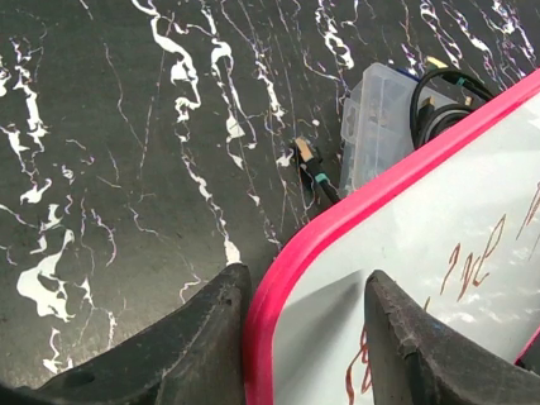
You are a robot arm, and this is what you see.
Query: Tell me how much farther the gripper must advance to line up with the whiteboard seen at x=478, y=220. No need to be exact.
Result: 2 inches
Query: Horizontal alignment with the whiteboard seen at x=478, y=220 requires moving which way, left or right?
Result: right
